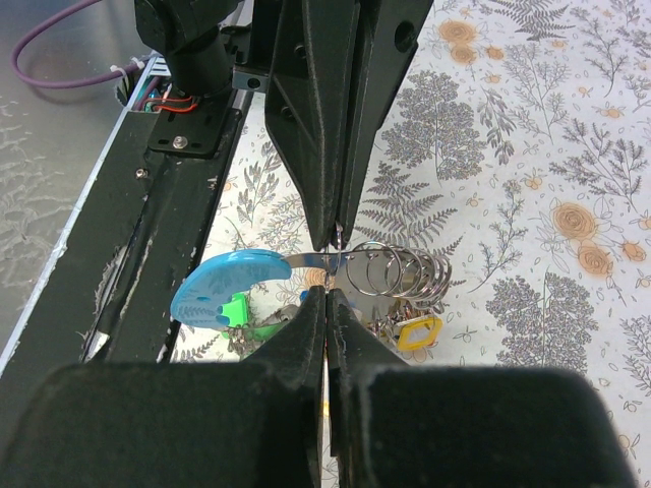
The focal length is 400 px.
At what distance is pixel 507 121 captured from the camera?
1.384ft

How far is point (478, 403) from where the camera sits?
3.2cm

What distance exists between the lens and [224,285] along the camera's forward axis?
18.0 centimetres

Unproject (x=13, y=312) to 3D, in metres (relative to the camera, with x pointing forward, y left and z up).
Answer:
(0.330, 0.265, -0.054)

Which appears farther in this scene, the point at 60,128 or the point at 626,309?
the point at 60,128

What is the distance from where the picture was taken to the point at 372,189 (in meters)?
0.39

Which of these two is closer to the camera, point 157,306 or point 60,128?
point 157,306

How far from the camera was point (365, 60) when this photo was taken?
0.14m

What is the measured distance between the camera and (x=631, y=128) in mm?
417

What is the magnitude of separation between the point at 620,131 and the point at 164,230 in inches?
18.67

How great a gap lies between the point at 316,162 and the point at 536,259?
10.96 inches

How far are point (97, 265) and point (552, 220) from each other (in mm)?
415

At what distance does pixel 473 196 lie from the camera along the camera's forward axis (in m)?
0.38

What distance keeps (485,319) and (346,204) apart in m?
0.23

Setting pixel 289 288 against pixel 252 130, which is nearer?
pixel 289 288

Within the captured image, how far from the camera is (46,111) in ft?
1.41

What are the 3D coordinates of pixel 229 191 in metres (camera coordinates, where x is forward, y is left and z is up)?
(0.385, 0.096, 0.055)

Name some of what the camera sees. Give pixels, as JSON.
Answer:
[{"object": "keyring", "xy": [237, 309]}]
